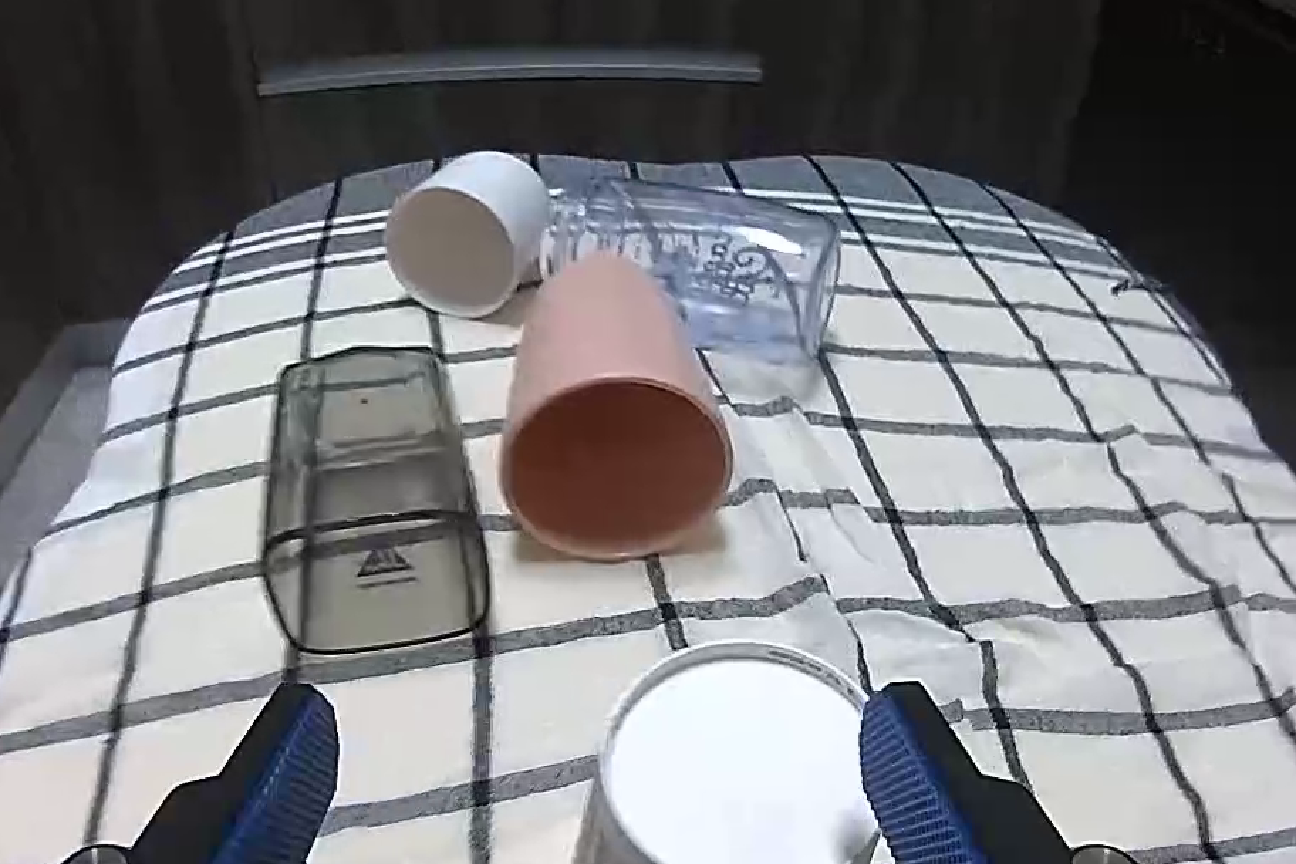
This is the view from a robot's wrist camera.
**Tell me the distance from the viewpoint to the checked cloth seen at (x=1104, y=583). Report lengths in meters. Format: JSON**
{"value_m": 0.287}

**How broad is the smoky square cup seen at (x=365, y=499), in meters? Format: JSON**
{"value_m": 0.079}

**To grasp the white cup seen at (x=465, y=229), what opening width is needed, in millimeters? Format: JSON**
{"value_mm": 84}

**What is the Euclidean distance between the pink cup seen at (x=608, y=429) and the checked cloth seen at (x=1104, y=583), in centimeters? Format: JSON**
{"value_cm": 19.6}

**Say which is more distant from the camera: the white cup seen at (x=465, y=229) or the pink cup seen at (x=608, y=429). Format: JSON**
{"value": "white cup"}

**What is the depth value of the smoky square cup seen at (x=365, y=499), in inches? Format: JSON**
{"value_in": 12.4}

